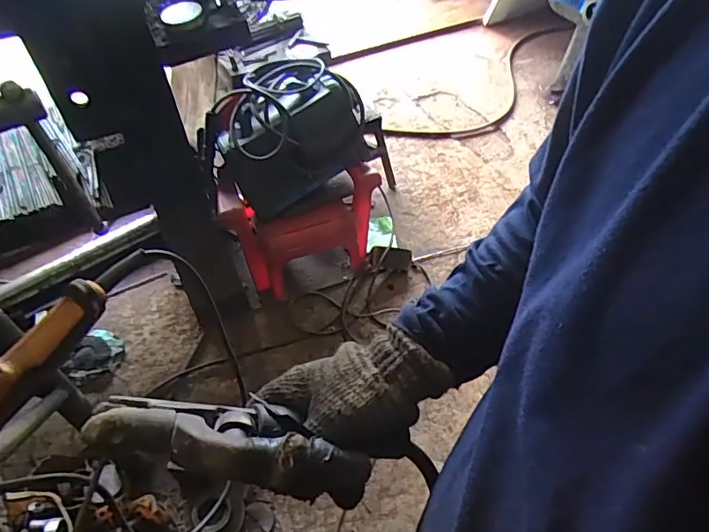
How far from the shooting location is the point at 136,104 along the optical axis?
1.21 metres

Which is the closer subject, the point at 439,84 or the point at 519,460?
the point at 519,460

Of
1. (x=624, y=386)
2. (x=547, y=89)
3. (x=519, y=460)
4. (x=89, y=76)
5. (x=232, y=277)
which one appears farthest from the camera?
(x=547, y=89)

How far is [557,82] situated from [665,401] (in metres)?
2.32

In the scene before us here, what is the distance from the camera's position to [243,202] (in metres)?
1.42

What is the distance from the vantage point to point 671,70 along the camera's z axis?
0.614 feet

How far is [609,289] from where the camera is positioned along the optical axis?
0.20 meters

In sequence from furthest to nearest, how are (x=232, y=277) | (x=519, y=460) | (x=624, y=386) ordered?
(x=232, y=277)
(x=519, y=460)
(x=624, y=386)

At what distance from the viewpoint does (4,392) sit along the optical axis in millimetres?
392

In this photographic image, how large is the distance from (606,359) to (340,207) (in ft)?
4.42

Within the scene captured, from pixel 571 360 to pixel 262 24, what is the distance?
1.55 metres

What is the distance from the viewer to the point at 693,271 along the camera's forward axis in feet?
0.55

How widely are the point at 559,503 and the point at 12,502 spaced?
113.6cm

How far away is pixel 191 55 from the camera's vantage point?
41.31 inches

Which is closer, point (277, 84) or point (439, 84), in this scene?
point (277, 84)

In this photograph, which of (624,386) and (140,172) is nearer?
(624,386)

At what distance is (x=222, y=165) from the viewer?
1448mm

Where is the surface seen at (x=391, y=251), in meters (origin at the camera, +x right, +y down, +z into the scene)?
(0.118, -0.046, 1.619)

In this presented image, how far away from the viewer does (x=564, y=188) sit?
246mm

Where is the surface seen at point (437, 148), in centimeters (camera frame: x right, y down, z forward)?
(33.2, -47.0, 203.6)

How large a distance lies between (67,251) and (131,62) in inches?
28.63

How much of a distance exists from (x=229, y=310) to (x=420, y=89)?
4.570 feet

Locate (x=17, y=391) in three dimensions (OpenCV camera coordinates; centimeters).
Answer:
(-26.1, 9.7, 40.1)
